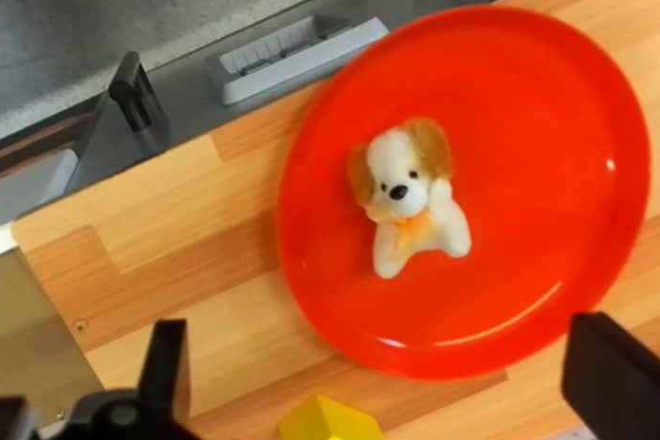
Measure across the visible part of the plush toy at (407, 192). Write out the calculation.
Actual span ≈ 5.3 cm
Opposite edges: (390, 129), (424, 251)
Span in pixels = √((424 - 390)² + (251 - 129)²) = 127 px
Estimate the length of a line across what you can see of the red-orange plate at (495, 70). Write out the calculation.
Actual span ≈ 17.4 cm
Opposite edges: (308, 318), (617, 67)
Span in pixels = √((617 - 308)² + (318 - 67)²) = 398 px
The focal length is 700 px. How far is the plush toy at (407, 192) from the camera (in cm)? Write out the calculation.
Distance from the camera = focal length × actual span / span in pixels = 700 × 5.3 / 127 = 29.2 cm
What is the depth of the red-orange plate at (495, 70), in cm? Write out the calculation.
Distance from the camera = focal length × actual span / span in pixels = 700 × 17.4 / 398 = 30.6 cm
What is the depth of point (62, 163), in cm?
43.5
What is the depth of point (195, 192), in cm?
33.1
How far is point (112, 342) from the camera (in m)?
0.355
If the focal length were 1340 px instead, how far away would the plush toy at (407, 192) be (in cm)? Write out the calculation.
Distance from the camera = focal length × actual span / span in pixels = 1340 × 5.3 / 127 = 55.9 cm
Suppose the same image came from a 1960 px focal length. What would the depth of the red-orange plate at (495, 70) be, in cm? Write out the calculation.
Distance from the camera = focal length × actual span / span in pixels = 1960 × 17.4 / 398 = 85.7 cm
